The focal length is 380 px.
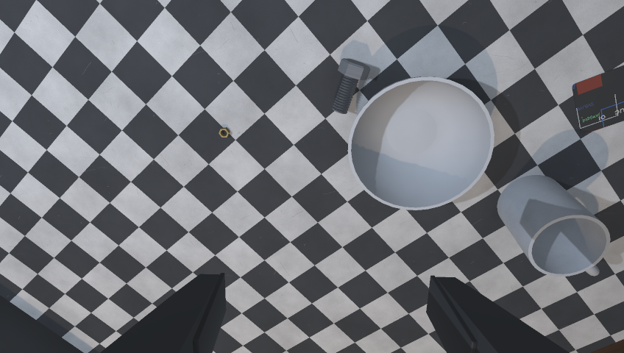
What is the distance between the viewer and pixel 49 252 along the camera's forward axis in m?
0.50

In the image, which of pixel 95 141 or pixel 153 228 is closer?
pixel 95 141

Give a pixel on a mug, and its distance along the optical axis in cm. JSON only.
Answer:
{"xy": [559, 240], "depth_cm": 38.5}

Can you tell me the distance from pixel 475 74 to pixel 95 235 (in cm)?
48.2

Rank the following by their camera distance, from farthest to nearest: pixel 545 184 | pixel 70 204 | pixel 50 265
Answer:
pixel 50 265 > pixel 70 204 > pixel 545 184

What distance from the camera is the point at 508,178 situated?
399mm

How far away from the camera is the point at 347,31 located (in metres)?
0.35

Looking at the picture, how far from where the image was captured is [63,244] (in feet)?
1.62

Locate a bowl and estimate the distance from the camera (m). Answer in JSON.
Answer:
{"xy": [421, 143], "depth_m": 0.386}

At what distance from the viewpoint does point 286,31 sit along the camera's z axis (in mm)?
355

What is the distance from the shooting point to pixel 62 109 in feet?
1.34

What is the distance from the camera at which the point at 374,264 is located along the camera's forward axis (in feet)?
1.52

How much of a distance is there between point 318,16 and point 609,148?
0.32 metres

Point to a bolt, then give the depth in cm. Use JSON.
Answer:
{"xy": [349, 82], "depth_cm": 35.2}

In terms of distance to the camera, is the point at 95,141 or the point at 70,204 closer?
the point at 95,141

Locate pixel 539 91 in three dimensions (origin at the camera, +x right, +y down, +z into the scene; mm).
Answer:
(216, -81, 358)

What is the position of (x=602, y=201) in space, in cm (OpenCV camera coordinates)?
(30.9, 2.7, 40.1)

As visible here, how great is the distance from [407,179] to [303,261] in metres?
0.17

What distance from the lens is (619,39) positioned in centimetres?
33.3

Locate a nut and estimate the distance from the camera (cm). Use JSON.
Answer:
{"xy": [221, 134], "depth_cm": 40.3}

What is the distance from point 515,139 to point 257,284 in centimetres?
34.9
